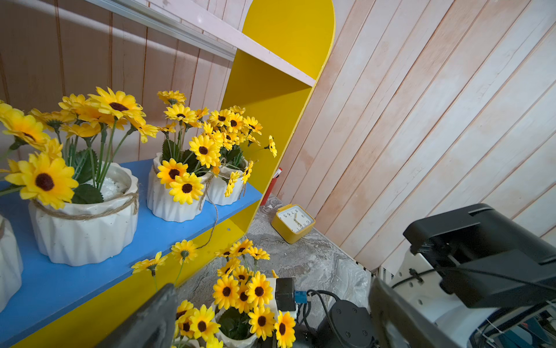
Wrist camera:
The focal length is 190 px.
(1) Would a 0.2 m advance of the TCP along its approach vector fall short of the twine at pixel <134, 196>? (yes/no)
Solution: No.
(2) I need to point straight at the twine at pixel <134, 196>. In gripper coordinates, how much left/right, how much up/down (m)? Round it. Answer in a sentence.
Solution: The gripper should go 0.16 m left and 0.03 m down.
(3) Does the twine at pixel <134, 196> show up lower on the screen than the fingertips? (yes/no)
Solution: No.
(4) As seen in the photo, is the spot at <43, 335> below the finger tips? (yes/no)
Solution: Yes.
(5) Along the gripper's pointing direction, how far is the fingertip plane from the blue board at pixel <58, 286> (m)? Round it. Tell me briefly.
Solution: 0.07 m or so.
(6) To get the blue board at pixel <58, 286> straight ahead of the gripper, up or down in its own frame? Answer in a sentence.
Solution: It's down.
